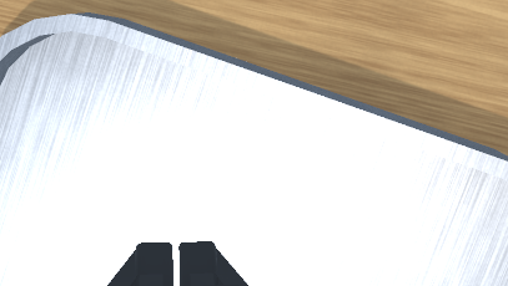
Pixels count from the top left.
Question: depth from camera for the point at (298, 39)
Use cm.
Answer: 25.8 centimeters

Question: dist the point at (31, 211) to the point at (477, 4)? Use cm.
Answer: 14.2 centimeters

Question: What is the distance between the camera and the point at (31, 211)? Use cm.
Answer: 26.9 centimeters

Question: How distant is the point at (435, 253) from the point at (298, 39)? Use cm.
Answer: 7.1 centimeters

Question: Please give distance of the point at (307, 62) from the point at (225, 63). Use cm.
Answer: 2.9 centimeters

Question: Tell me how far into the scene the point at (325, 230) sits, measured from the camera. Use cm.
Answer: 26.4 centimeters

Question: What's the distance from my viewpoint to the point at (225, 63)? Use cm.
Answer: 24.1 centimeters

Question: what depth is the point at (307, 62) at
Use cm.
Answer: 25.9 centimeters

